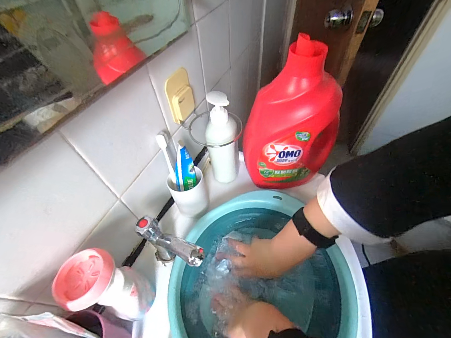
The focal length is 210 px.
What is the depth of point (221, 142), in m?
0.408
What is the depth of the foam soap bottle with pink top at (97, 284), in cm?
30.4
